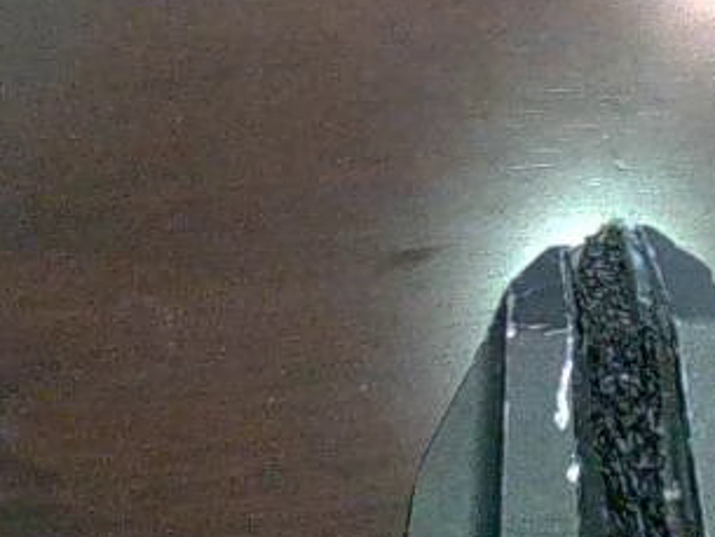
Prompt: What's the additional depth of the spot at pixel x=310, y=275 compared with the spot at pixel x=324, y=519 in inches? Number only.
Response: 1.0

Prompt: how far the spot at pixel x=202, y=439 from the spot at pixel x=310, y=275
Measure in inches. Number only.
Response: 1.3

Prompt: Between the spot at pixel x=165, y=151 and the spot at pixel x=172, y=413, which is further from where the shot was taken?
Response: spot at pixel x=165, y=151

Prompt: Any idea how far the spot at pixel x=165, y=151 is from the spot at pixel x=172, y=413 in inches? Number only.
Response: 2.2

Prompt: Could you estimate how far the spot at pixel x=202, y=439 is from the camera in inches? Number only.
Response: 6.1

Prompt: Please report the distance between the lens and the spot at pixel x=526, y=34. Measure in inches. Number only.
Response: 7.5

